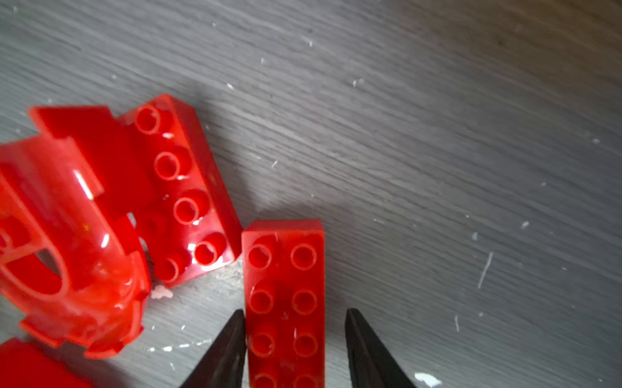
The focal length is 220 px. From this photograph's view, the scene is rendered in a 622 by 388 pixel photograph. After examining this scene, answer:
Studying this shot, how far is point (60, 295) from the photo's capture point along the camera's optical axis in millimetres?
79

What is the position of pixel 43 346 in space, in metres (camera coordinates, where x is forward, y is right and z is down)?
(0.114, -0.135, 0.074)

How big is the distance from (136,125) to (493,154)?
0.137 m

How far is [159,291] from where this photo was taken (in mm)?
107

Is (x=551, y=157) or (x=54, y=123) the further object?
(x=551, y=157)

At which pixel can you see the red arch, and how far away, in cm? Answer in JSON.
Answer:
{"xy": [83, 236], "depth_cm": 7.3}

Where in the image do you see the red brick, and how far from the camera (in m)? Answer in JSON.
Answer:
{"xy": [286, 285], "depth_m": 0.080}

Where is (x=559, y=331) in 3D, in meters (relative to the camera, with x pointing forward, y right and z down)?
(0.096, 0.114, 0.056)

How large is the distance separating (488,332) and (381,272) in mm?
55

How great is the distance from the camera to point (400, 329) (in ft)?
0.332

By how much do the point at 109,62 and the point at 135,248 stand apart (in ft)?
0.265

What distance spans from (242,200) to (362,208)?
54 mm

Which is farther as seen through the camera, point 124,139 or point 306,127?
point 306,127

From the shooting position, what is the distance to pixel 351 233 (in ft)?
0.320

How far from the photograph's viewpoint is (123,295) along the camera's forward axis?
0.269 feet

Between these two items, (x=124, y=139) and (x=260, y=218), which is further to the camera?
(x=260, y=218)

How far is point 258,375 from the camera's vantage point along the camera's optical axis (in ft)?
0.264

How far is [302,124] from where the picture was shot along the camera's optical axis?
0.093m

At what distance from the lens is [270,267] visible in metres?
0.079
